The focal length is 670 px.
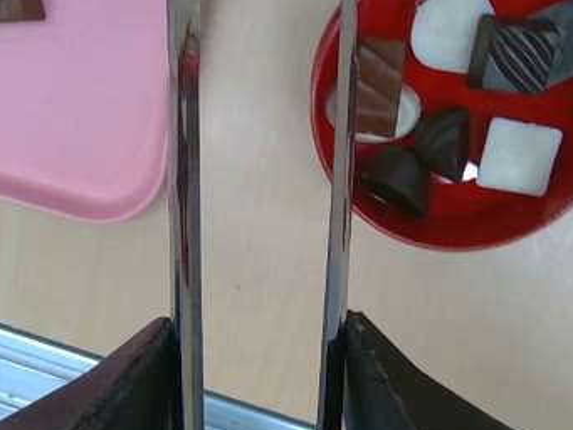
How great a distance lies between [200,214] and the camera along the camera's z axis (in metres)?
0.295

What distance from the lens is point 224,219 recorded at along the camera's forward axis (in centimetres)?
29.8

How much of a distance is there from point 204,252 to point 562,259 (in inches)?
6.22

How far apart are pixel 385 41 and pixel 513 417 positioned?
0.631ft

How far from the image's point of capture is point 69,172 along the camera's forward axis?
0.969ft

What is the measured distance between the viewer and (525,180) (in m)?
0.258

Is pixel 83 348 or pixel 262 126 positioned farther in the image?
pixel 83 348

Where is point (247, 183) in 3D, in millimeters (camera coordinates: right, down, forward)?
(-17, -13, 290)

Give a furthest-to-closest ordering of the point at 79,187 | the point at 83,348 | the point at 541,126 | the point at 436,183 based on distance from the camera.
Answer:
the point at 83,348
the point at 79,187
the point at 436,183
the point at 541,126

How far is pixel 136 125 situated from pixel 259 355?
124 mm

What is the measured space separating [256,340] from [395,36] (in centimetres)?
15.4

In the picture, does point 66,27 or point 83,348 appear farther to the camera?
point 83,348

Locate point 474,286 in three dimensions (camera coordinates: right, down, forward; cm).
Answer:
(8.4, 3.2, 29.6)

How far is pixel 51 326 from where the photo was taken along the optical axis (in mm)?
329

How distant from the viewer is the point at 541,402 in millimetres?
314

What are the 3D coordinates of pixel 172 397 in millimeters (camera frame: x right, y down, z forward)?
(-21, 34, 122)

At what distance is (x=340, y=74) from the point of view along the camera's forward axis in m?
0.239

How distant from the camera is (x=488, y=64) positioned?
23.1 cm

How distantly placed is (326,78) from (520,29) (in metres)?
0.067

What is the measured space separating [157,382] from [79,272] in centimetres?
21.9

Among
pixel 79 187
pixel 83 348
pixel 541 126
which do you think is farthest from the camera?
pixel 83 348

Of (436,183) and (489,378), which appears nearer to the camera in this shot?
(436,183)

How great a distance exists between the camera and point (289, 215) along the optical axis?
29.4 cm
